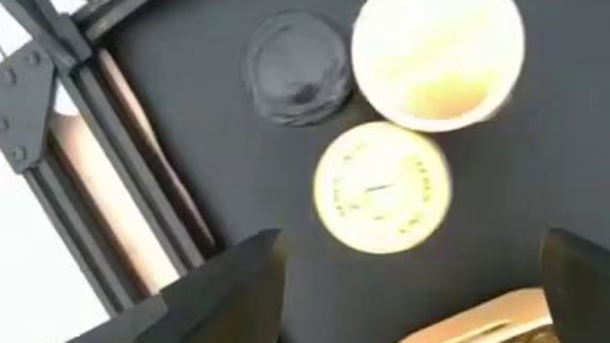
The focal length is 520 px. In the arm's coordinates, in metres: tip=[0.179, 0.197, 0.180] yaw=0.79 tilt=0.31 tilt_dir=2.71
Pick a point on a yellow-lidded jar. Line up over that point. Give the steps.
Yellow-lidded jar: pixel (383, 179)
Spot straight below the gripper: (416, 208)
Gap right in the picture ~ -0.012 m
Gap up in the picture ~ 0.011 m
Picture right, in the arm's axes = (cos(yaw), sin(yaw)) = (cos(0.79), sin(0.79)) = (0.704, 0.710)
Picture up, in the arm's axes = (-sin(yaw), cos(yaw)) = (-0.710, 0.704)
Move = gap right * picture right + gap up * picture up = -0.012 * (0.704, 0.710) + 0.011 * (-0.710, 0.704) = (-0.016, -0.001) m
New position = tip + move = (0.179, 0.197) + (-0.016, -0.001) = (0.163, 0.196) m
Distance to move = sqrt((-0.016)**2 + (-0.001)**2) = 0.016 m
Lined up already (within 0.02 m)? 0.016 < 0.02, so yes
